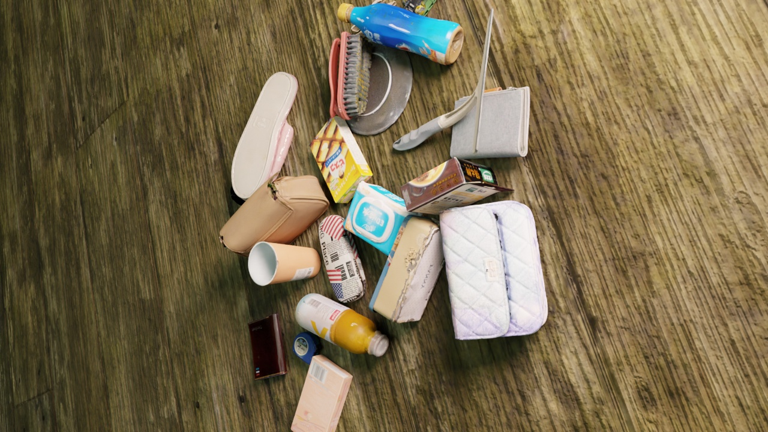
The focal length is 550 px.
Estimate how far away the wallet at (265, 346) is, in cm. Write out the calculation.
Opposite edges: (263, 318), (270, 377)
Actual size ≈ 12.1 cm
Apparent size = √((270 - 263)² + (377 - 318)²) = 59 px
Depth = focal length · actual size / apparent size = 550 · 12.1 / 59 = 112.8 cm
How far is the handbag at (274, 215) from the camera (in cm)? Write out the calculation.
Opposite edges: (233, 252), (317, 177)
Actual size ≈ 21.1 cm
Apparent size = √((317 - 233)² + (252 - 177)²) = 113 px
Depth = focal length · actual size / apparent size = 550 · 21.1 / 113 = 102.7 cm
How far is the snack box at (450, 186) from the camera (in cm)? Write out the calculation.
Opposite edges: (404, 200), (493, 171)
Actual size ≈ 14.0 cm
Apparent size = √((493 - 404)² + (200 - 171)²) = 94 px
Depth = focal length · actual size / apparent size = 550 · 14.0 / 94 = 81.9 cm
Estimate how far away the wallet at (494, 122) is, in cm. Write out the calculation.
Opposite edges: (451, 128), (529, 128)
Actual size ≈ 11.7 cm
Apparent size = 529 - 451 = 78 px
Depth = focal length · actual size / apparent size = 550 · 11.7 / 78 = 82.5 cm
